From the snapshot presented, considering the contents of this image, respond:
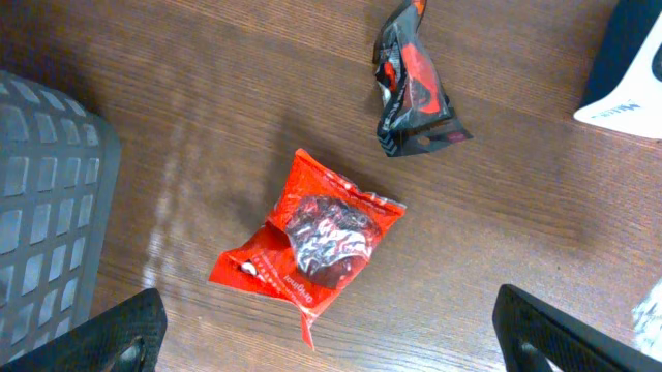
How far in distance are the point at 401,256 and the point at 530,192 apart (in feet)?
0.429

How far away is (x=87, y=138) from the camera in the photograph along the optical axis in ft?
0.857

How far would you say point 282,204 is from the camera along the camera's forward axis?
0.281 meters

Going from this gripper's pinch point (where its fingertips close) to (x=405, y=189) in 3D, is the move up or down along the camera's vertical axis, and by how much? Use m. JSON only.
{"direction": "up", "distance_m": 0.031}

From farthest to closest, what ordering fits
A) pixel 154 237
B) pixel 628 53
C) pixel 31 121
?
pixel 154 237
pixel 628 53
pixel 31 121

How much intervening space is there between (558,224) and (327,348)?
0.246m

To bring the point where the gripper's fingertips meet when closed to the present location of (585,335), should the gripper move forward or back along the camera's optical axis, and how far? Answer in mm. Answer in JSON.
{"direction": "back", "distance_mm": 30}

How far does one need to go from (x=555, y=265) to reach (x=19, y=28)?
549mm

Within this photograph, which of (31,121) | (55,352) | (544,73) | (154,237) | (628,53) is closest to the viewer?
(55,352)

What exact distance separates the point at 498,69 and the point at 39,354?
339mm

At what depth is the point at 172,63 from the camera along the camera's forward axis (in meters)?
0.310

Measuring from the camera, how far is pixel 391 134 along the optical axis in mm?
283

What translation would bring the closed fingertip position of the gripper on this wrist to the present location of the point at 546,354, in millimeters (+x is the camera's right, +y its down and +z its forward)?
(49, 4, -21)

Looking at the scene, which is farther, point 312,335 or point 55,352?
point 312,335

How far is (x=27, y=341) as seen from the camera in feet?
0.791

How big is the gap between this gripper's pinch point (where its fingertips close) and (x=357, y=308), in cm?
24.2

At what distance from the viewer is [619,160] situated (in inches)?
11.77

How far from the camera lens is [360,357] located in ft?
1.068

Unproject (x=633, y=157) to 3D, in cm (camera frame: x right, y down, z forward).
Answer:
(27.1, -2.6, 29.8)

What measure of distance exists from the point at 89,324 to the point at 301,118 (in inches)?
10.10

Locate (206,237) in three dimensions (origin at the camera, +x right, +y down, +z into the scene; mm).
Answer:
(-121, 49, 323)

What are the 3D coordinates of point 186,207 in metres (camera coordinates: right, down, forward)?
(-0.139, 0.020, 0.321)

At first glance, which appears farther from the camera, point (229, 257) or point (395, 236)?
point (395, 236)

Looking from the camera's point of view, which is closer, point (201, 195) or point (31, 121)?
point (31, 121)

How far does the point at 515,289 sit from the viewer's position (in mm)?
88

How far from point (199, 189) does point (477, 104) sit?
269 millimetres

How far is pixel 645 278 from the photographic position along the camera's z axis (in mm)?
306
